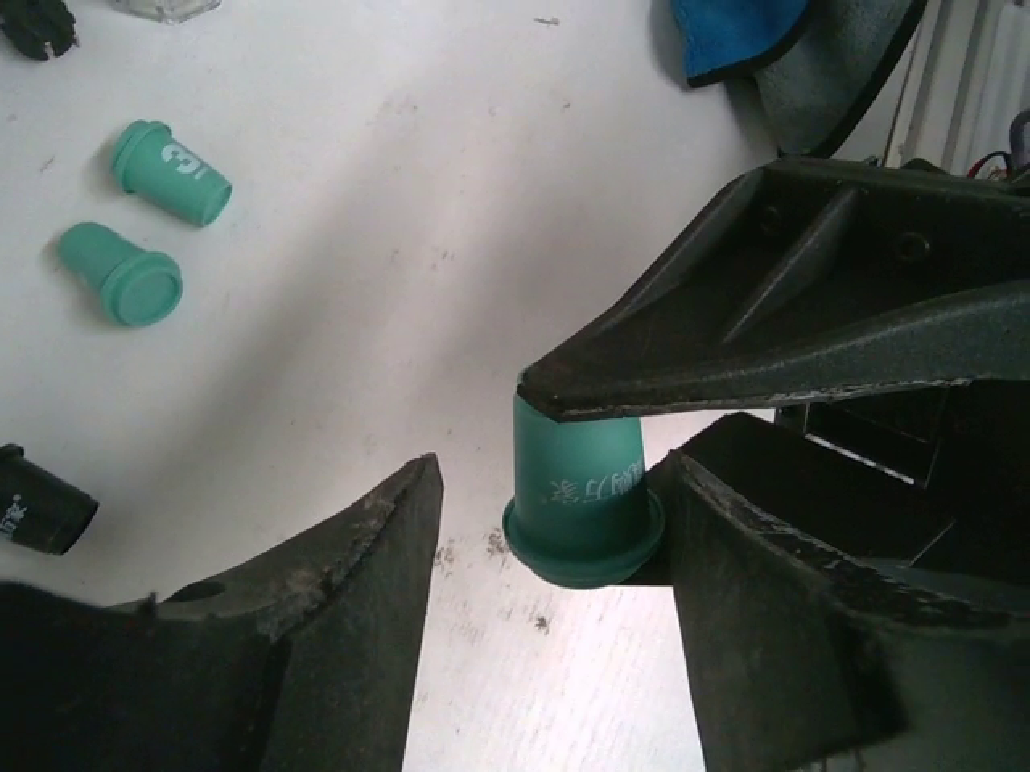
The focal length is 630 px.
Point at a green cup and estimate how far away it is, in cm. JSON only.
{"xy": [152, 168], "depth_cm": 27.3}
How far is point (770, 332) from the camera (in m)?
0.115
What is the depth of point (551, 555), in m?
0.130
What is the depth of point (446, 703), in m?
0.277
